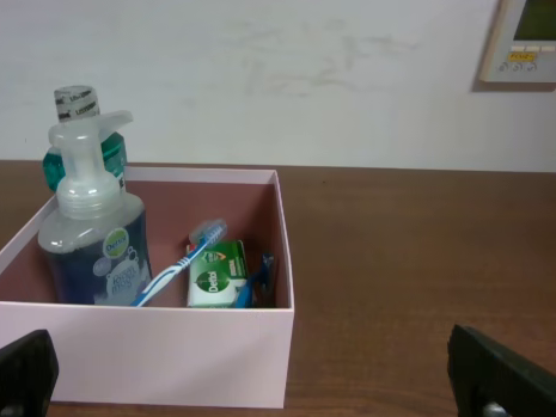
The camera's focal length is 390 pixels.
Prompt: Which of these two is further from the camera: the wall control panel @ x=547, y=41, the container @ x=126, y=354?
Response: wall control panel

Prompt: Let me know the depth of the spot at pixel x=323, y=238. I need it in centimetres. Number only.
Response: 45

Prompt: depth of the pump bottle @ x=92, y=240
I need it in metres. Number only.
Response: 0.25

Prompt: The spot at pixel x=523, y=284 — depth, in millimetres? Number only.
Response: 404

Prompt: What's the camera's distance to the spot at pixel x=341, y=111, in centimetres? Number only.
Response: 60

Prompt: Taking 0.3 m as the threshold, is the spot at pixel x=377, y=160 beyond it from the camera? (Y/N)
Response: Y.

